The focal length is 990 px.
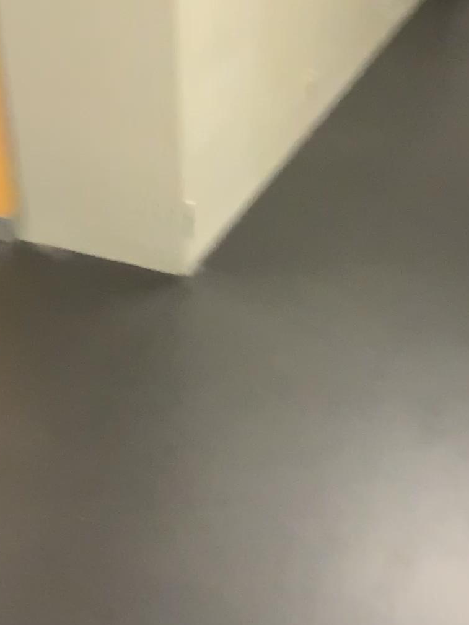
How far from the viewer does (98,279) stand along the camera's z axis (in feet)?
8.52

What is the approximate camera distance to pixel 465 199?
3.00 metres

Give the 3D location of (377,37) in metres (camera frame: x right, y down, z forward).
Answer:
(0.56, -1.08, 3.86)

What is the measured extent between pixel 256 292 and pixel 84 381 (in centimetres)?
53

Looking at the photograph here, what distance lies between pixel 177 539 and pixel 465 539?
536 millimetres

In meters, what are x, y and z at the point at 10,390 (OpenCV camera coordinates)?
(-0.49, 0.17, 2.21)

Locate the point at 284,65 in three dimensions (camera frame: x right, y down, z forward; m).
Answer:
(0.14, -0.70, 2.79)

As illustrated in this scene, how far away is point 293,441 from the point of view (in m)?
2.07

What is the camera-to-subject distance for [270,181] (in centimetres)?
302

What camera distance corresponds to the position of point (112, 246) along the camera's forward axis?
8.69ft

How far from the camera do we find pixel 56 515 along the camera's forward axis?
1891mm

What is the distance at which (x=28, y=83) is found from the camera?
2484mm

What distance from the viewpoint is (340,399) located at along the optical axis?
7.18ft

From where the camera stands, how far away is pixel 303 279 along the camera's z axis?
2600 millimetres
